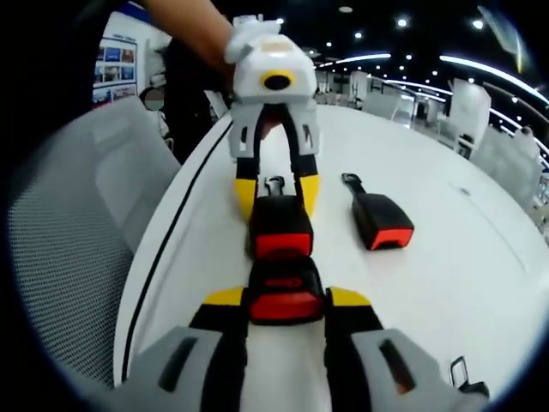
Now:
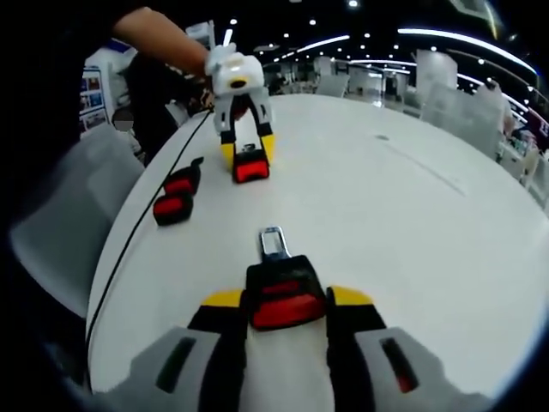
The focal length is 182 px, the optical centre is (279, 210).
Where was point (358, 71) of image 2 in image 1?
[392, 92]
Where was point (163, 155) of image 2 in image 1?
[206, 154]
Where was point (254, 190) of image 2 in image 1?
[395, 264]
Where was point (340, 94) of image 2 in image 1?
[389, 116]
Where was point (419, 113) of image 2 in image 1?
[453, 146]
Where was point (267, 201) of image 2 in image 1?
[416, 286]
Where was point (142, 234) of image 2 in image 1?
hidden
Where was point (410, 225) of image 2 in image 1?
out of view
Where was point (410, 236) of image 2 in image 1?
out of view
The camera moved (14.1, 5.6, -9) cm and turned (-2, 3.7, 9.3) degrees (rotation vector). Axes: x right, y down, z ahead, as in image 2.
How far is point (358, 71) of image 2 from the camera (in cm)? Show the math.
In image 1: (392, 92)
Lens distortion: too large to triangulate
Depth by eye ~ 402.5 cm
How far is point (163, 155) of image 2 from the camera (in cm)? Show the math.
In image 1: (206, 154)
Lens distortion: too large to triangulate
Depth by eye ~ 44.4 cm
